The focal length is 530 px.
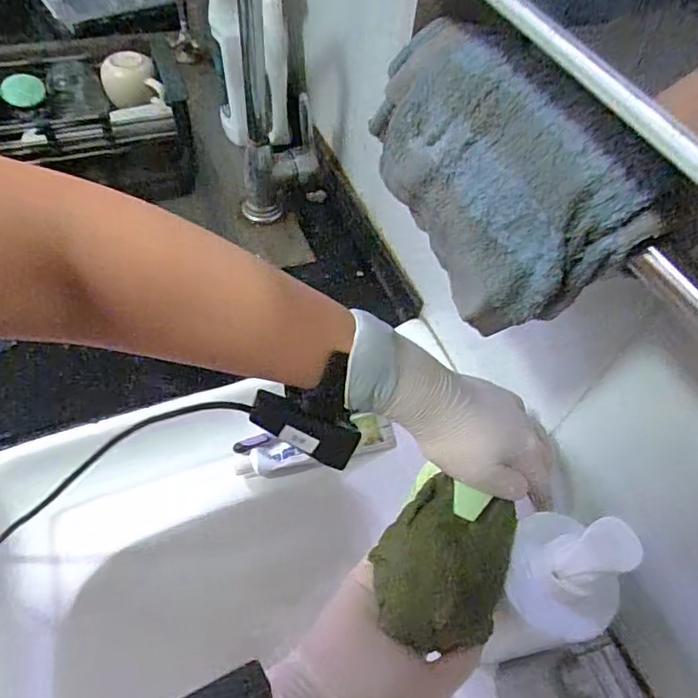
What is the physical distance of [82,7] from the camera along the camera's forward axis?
91.5 centimetres

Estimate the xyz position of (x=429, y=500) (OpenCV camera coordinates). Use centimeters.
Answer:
(5.3, 10.0, 35.3)

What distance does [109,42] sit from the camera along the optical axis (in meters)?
0.934

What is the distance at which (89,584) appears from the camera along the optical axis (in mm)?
482

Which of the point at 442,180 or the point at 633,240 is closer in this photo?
the point at 633,240

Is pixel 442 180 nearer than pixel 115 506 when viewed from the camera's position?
Yes

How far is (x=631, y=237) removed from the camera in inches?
8.44

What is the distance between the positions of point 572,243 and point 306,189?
53.9 cm

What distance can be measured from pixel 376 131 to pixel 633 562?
27.6 cm

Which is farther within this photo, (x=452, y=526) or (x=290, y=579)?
(x=290, y=579)

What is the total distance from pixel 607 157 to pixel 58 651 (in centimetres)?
54.5

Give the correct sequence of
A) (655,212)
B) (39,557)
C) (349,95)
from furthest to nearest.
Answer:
(349,95) → (39,557) → (655,212)

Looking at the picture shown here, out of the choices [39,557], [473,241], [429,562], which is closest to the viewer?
[473,241]

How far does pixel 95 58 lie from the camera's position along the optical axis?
936mm

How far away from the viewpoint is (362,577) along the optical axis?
0.354 metres

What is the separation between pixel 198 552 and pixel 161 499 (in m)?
0.065

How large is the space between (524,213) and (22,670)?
1.715 ft

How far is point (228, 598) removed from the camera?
0.505m

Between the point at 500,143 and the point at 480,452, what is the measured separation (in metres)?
0.176

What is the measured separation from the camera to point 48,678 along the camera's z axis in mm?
448

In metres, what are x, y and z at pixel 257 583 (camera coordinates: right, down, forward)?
(-0.088, 0.225, 0.513)

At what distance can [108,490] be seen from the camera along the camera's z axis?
1.693 ft

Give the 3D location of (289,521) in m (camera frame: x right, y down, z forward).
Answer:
(-0.059, 0.171, 0.530)
